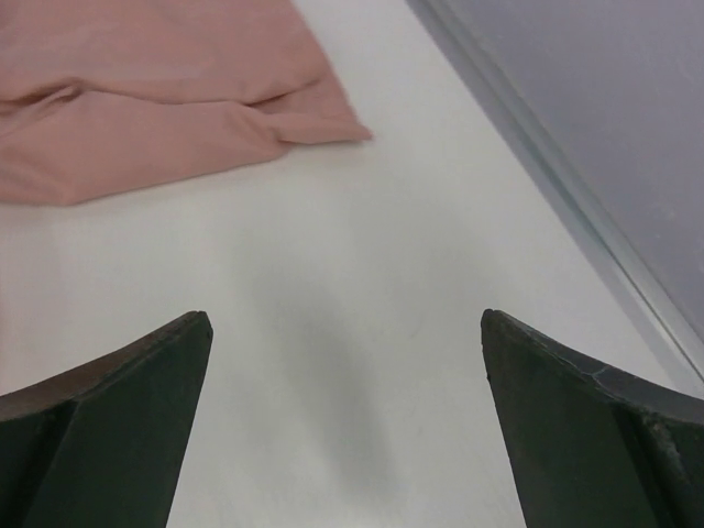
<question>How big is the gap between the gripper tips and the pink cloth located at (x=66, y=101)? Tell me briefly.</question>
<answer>My estimate: 22.8 centimeters.</answer>
